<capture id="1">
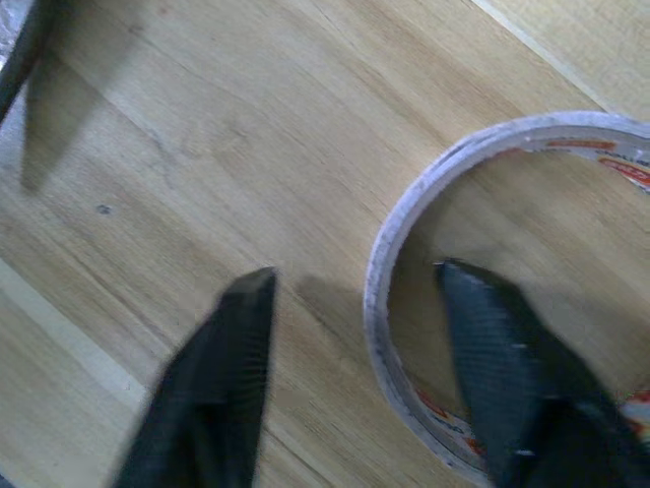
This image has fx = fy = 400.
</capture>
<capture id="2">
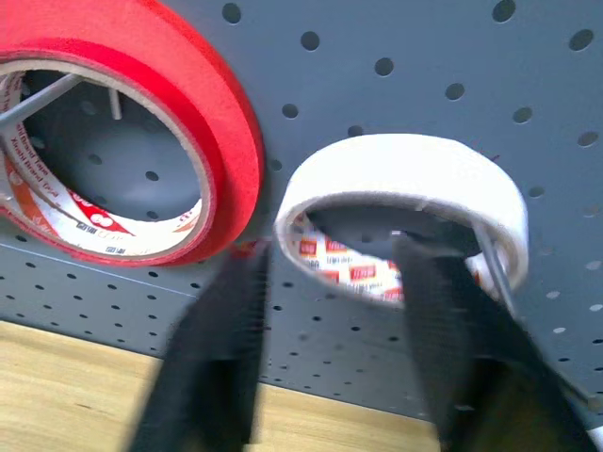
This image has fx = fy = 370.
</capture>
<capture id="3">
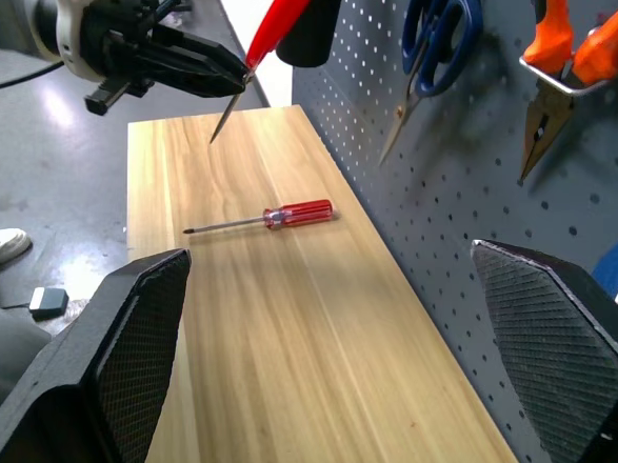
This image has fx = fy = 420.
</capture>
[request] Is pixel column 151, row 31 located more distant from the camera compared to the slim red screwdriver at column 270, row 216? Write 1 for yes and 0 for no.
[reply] 0
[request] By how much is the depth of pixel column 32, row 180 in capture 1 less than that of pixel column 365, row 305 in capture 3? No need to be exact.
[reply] 12 in
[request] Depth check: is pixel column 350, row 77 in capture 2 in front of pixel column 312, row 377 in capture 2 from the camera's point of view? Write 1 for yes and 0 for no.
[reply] 1
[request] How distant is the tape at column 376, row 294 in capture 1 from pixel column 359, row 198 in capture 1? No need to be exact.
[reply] 1 in
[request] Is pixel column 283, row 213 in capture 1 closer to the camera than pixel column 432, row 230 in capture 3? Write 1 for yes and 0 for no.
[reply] 1
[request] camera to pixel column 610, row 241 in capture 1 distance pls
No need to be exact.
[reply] 4 in
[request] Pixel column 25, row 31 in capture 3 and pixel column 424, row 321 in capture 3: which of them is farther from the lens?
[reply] pixel column 424, row 321 in capture 3
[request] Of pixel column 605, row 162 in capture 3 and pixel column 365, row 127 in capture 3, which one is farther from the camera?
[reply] pixel column 365, row 127 in capture 3
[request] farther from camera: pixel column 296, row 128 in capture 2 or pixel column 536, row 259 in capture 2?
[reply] pixel column 536, row 259 in capture 2
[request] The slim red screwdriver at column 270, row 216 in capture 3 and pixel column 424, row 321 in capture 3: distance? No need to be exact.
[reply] 8 in
